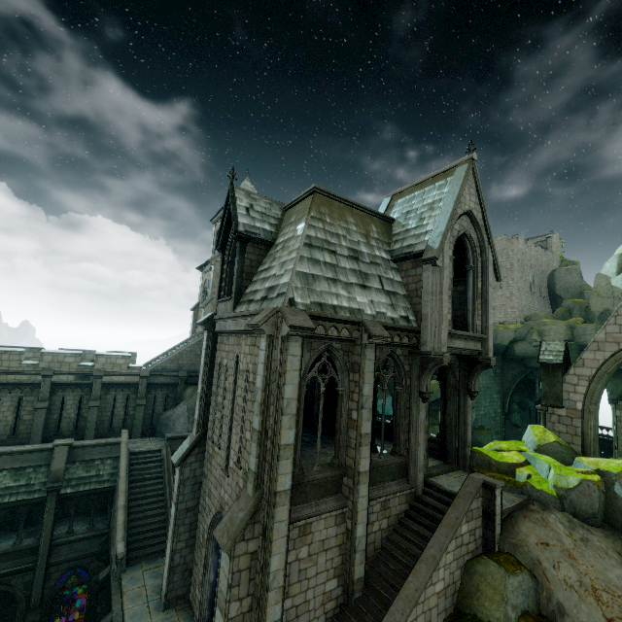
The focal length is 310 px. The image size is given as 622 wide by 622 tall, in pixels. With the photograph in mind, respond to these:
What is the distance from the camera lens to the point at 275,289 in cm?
1112

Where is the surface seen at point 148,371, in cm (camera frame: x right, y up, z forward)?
(-1252, -467, 2392)

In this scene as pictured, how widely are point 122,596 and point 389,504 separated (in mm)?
12791

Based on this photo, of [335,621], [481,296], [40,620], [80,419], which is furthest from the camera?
[80,419]

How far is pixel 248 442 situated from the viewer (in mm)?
11000

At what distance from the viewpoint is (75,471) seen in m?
18.5

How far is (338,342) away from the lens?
11.2 m

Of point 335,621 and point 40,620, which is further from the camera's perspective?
point 40,620

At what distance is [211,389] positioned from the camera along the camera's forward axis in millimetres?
15023

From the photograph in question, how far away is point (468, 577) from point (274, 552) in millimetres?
6708

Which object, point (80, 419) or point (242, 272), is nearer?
point (242, 272)

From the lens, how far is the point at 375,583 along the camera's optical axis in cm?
1052

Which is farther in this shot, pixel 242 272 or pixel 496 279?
pixel 496 279

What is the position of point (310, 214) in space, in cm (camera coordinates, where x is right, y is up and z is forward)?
(-2, 406, 1307)

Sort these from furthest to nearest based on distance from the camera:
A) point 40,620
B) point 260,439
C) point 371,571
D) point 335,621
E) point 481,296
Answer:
point 40,620
point 481,296
point 371,571
point 335,621
point 260,439

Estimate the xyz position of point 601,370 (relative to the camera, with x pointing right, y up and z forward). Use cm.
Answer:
(1398, -288, 1498)

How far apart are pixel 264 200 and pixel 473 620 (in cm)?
1789

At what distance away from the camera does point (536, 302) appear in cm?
4372

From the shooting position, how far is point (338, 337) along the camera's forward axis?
11.0 meters

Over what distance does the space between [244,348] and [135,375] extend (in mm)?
15717

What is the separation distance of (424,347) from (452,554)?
276 inches

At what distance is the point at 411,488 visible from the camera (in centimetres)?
1272

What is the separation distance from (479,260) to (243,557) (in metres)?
15.3
